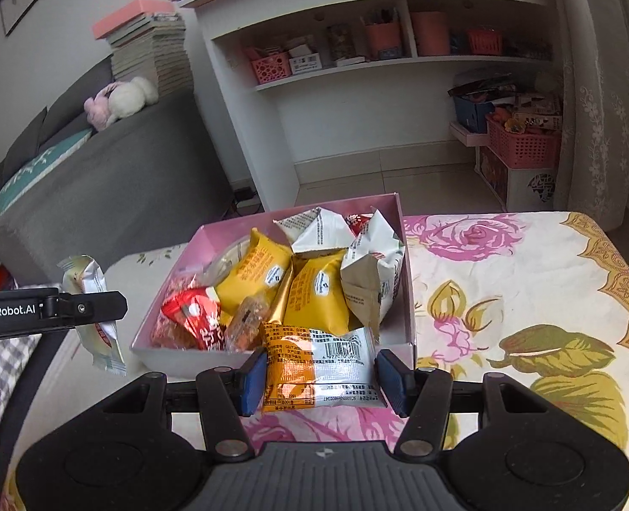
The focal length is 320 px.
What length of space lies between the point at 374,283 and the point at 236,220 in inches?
8.79

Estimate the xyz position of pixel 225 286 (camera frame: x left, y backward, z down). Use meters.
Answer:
(0.078, -0.269, 0.027)

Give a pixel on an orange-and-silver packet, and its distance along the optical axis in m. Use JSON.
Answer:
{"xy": [321, 367], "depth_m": 0.115}

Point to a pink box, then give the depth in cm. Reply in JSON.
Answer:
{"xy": [403, 252], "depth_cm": 25.2}

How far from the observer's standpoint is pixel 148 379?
0.08m

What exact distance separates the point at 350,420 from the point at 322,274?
0.379 feet

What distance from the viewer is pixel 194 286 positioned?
296 mm

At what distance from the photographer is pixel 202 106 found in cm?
101.7

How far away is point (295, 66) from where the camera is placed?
855 mm

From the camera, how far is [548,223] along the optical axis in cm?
30.5

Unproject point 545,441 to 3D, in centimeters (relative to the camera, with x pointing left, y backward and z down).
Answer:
(-4.8, -4.4, 3.8)

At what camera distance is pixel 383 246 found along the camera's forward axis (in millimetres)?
252

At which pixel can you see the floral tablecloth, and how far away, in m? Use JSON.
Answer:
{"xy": [516, 278], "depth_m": 0.257}

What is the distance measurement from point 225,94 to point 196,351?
65.7 cm

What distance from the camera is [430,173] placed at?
1.10 meters

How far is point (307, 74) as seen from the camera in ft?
2.72

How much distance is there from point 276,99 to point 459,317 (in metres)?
1.05

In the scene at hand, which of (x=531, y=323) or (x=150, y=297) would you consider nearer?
(x=531, y=323)

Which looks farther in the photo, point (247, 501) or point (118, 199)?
point (118, 199)
